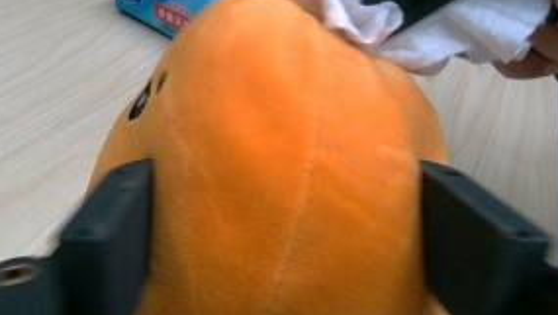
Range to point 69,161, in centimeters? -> 22.6
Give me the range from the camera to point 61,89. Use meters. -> 0.274
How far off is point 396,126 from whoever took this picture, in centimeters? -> 9.1
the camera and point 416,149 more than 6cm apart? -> yes
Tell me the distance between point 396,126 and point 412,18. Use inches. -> 1.6
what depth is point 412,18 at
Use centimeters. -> 11.6
